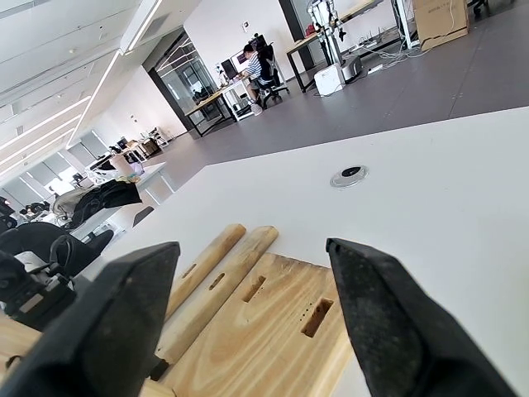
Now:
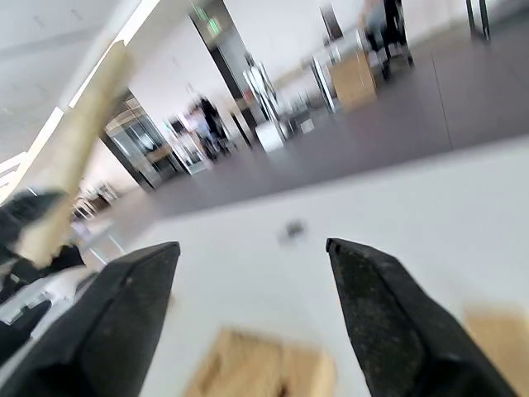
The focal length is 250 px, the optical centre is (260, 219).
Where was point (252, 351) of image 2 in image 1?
[295, 275]
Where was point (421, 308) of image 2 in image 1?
on the gripper
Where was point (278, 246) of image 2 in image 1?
[328, 188]
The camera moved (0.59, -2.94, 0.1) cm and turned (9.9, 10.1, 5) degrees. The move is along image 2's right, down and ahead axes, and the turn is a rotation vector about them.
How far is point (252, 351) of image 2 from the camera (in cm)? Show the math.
Match in image 1: (295, 275)
Lens distortion: small
Without the rotation = (295, 275) rotated by (-9.9, -10.1, -5) degrees = (258, 320)
Parallax in y = 320 - 351 = -31 px
Pixels from centre = 320 - 219 = 101 px
Depth = (focal length × move down - pixels from centre × move ahead) / parallax = (250 × (-2.94) - 101 × 0.1) / (-31) = (-735 - 10.1) / (-31) = -745.1 / (-31) = 24.0 cm
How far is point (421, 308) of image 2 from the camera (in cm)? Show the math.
Match in image 1: it moves with the camera, so can't triangulate
Estimated depth ≈ 5.7 cm
